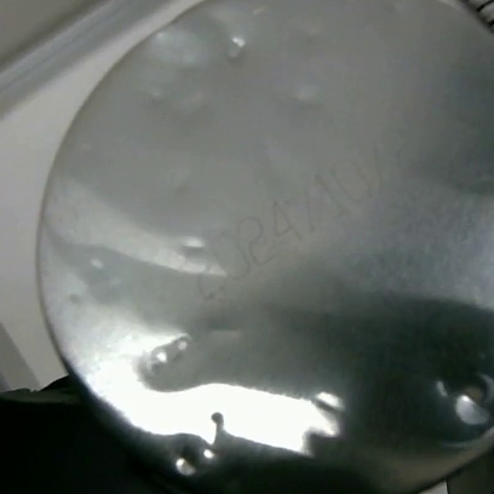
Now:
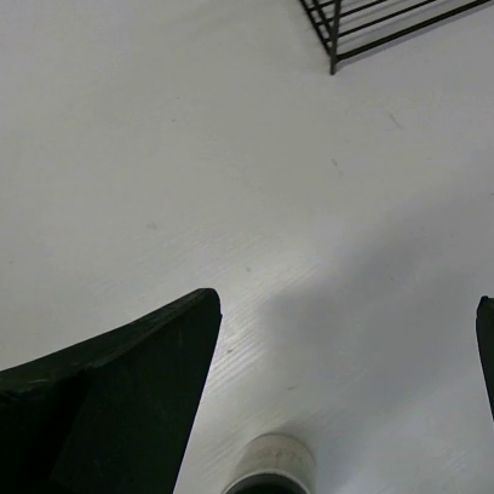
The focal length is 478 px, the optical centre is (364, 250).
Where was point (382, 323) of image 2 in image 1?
out of view
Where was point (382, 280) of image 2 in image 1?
out of view
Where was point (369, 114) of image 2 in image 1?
out of view
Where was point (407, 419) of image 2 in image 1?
out of view
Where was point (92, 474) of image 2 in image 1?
on the gripper
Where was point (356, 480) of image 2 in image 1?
out of view
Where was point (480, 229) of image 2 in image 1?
out of view
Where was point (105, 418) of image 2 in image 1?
on the gripper
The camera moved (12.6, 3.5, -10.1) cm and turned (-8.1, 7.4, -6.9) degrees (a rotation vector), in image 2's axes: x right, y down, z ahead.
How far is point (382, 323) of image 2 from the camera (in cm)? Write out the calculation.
In image 1: out of view, so can't triangulate
Depth by eye ≈ 38.7 cm
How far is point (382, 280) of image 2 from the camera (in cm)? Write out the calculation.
In image 1: out of view, so can't triangulate
Depth by eye ≈ 39.1 cm
